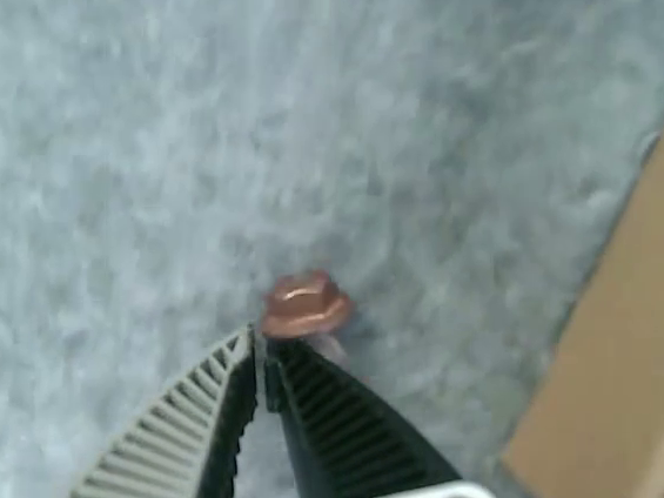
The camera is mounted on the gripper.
The bolt — depth in cm? Roughly is fine. Reply in plain English. Measured from the camera, the bolt is 11 cm away.
How wide does the hand have to open to take the bolt in cm? Roughly is fine. Reply in plain English. The real-world width of the bolt is close to 2 cm.
